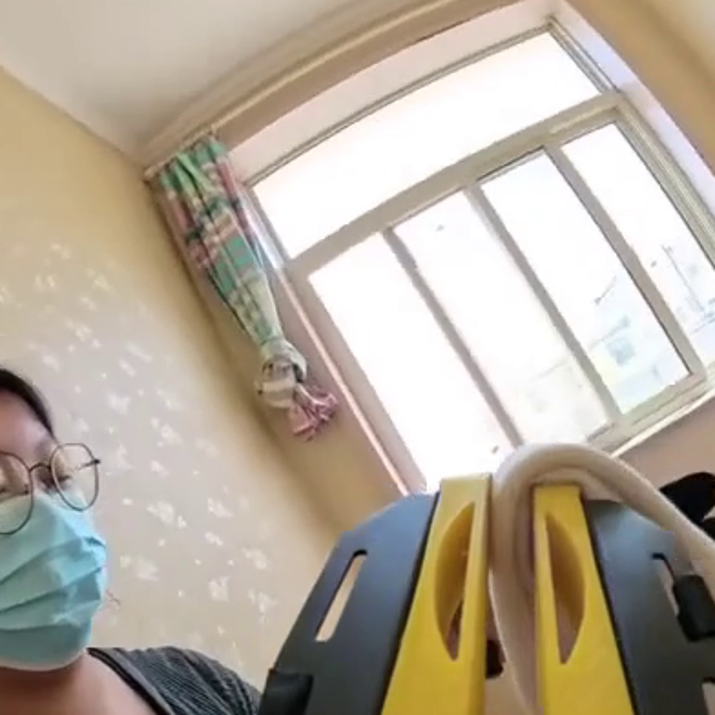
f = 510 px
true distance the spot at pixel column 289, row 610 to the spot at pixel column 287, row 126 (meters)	2.18
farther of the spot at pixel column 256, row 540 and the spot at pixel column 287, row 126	spot at pixel column 287, row 126
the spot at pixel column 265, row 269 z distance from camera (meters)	2.39
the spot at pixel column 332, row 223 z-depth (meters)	2.58
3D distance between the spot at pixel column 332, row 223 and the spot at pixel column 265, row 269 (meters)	0.43
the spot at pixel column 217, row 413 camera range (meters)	1.89
